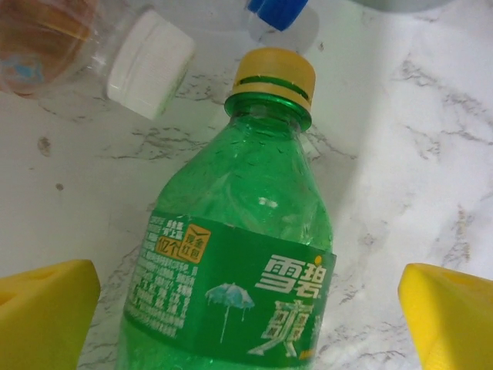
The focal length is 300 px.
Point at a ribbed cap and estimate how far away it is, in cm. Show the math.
Pixel: (273, 73)
Edges: (239, 67), (314, 84)
Size in pixels = √((314 - 239)² + (84 - 67)²) = 77 px
Physical size ≈ 2.7 cm
Depth = focal length · physical size / size in pixels = 300 · 2.7 / 77 = 10.5 cm
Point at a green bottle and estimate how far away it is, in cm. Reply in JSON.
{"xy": [238, 208], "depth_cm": 7.9}
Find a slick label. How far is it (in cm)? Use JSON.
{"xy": [230, 285], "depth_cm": 7.2}
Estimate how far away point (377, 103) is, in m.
0.163
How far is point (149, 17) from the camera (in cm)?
8.6
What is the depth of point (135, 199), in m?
0.120
